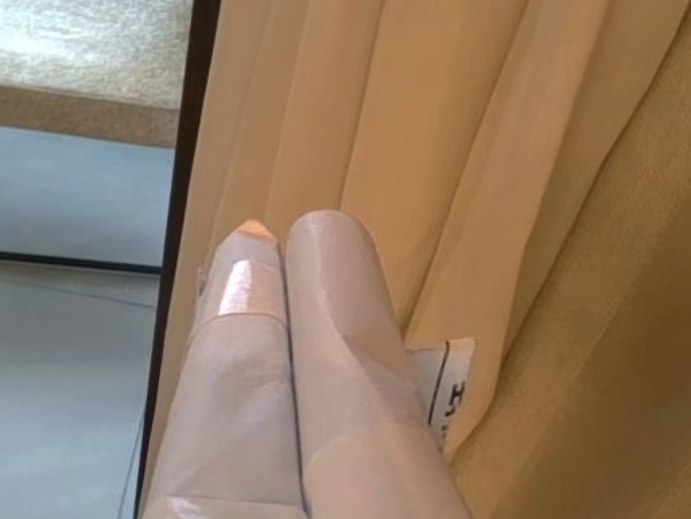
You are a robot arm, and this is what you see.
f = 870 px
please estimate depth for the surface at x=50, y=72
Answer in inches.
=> It's roughly 58.2 in from the lens.
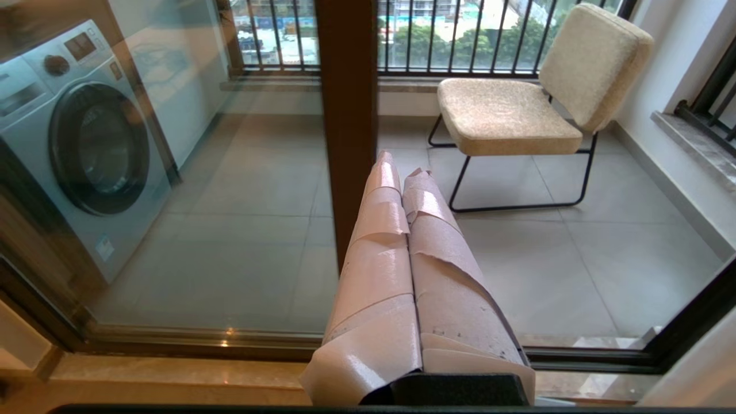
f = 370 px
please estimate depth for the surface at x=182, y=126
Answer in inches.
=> It's roughly 25.4 in from the lens.
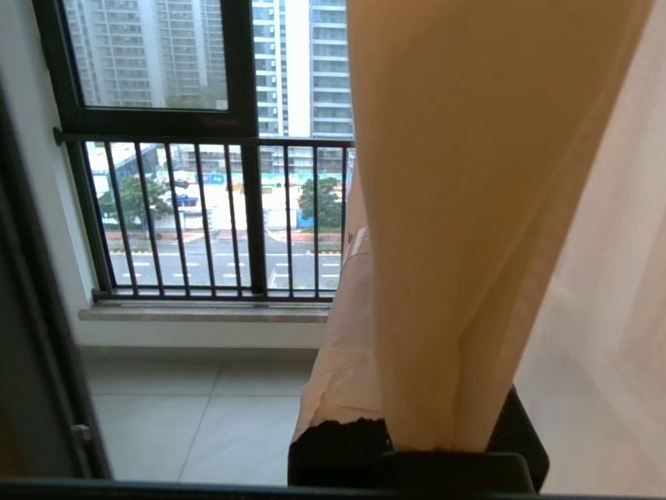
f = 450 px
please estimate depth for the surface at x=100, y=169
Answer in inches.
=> It's roughly 79.0 in from the lens.
